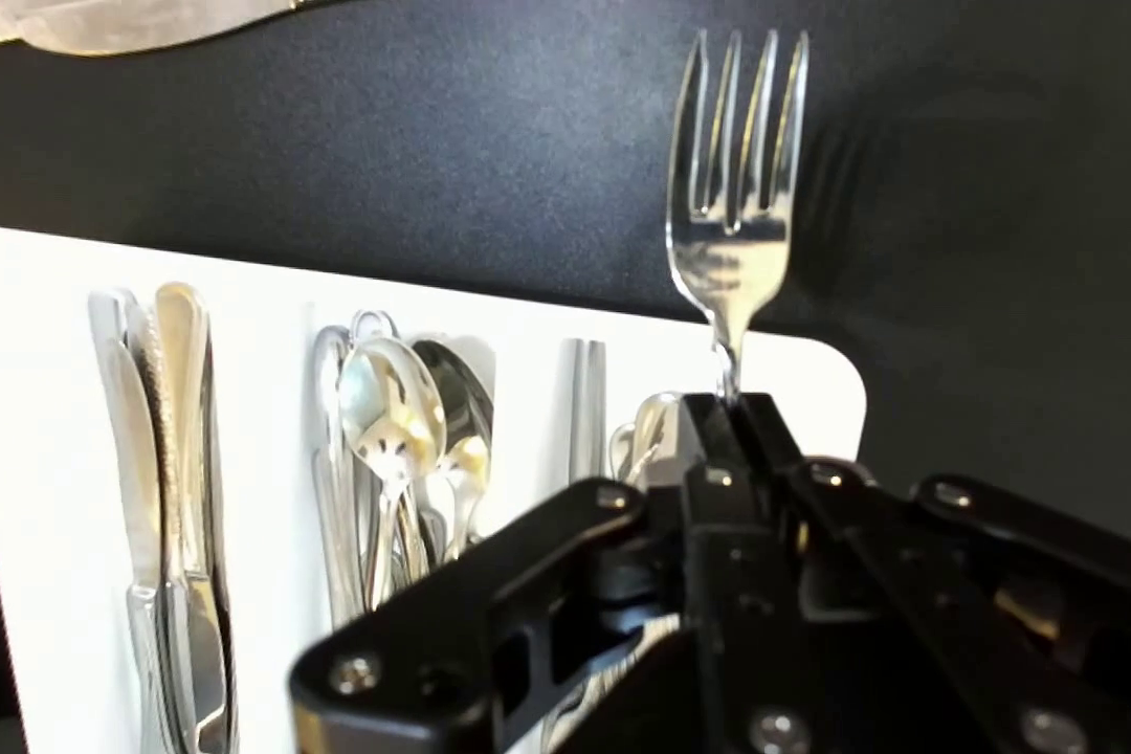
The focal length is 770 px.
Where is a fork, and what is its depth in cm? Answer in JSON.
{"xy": [728, 226], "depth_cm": 16.7}
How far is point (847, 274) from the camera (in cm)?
23.6
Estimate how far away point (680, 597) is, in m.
0.125
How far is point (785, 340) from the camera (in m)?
0.200
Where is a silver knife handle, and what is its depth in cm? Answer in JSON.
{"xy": [141, 598], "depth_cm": 31.6}
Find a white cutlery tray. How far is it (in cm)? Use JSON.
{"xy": [25, 275], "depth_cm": 26.2}
